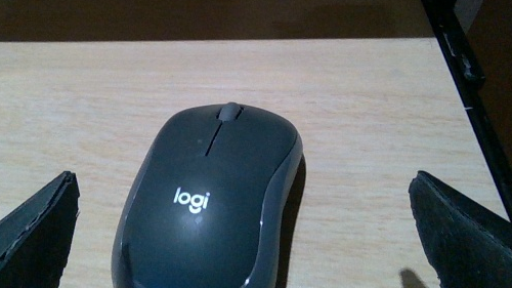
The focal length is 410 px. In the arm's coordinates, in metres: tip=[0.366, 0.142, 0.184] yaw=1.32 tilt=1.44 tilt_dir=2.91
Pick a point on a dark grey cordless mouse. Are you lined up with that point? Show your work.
Dark grey cordless mouse: at (209, 214)
Spot straight below the gripper: (247, 252)
Offset right in the image ≈ -0.011 m
Offset up in the image ≈ 0.010 m
Image right, in the arm's axes = (cos(yaw), sin(yaw)) = (cos(1.32), sin(1.32)) = (0.248, 0.969)
Image up, in the arm's axes = (-sin(yaw), cos(yaw)) = (-0.969, 0.248)
Move = offset right × image right + offset up × image up = -0.011 × (0.248, 0.969) + 0.010 × (-0.969, 0.248) = (-0.012, -0.008) m
Target = tip + move = (0.366, 0.142) + (-0.012, -0.008) = (0.354, 0.134) m
Length of the move = √((-0.012)² + (-0.008)²) = 0.014 m
Lined up (within 0.02 m)? 0.014 < 0.02, so yes
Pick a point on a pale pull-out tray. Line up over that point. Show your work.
Pale pull-out tray: at (2, 113)
Spot straight below the gripper: (247, 252)
Offset right in the image ≈ -0.126 m
Offset up in the image ≈ 0.101 m
Image right, in the arm's axes = (cos(yaw), sin(yaw)) = (cos(1.32), sin(1.32)) = (0.248, 0.969)
Image up, in the arm's axes = (-sin(yaw), cos(yaw)) = (-0.969, 0.248)
Move = offset right × image right + offset up × image up = -0.126 × (0.248, 0.969) + 0.101 × (-0.969, 0.248) = (-0.129, -0.097) m
Target = tip + move = (0.366, 0.142) + (-0.129, -0.097) = (0.237, 0.045) m
Length of the move = √((-0.129)² + (-0.097)²) = 0.161 m
Lined up already (within 0.02 m)? 0.161 ≥ 0.02, so no
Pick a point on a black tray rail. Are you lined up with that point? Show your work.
Black tray rail: at (463, 71)
Spot straight below the gripper: (247, 252)
Offset right in the image ≈ 0.108 m
Offset up in the image ≈ 0.094 m
Image right, in the arm's axes = (cos(yaw), sin(yaw)) = (cos(1.32), sin(1.32)) = (0.248, 0.969)
Image up, in the arm's axes = (-sin(yaw), cos(yaw)) = (-0.969, 0.248)
Move = offset right × image right + offset up × image up = 0.108 × (0.248, 0.969) + 0.094 × (-0.969, 0.248) = (-0.064, 0.128) m
Target = tip + move = (0.366, 0.142) + (-0.064, 0.128) = (0.302, 0.270) m
Length of the move = √((-0.064)² + 0.128²) = 0.143 m
Lined up (within 0.02 m)? 0.143 ≥ 0.02, so no
